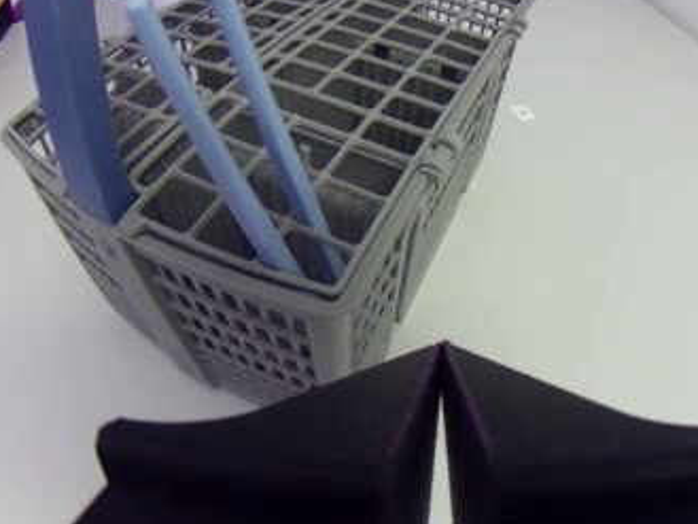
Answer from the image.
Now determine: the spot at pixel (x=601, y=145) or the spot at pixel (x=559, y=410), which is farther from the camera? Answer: The spot at pixel (x=601, y=145)
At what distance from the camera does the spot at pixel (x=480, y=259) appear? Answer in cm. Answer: 25.8 cm
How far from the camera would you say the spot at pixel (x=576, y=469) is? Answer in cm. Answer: 4.0 cm
